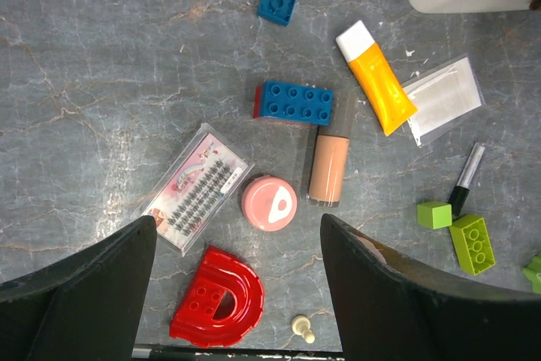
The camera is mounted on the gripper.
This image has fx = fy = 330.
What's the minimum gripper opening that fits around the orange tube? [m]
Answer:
0.033
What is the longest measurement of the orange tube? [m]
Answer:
0.114
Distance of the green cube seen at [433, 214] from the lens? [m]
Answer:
0.355
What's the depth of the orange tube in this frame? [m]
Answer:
0.340
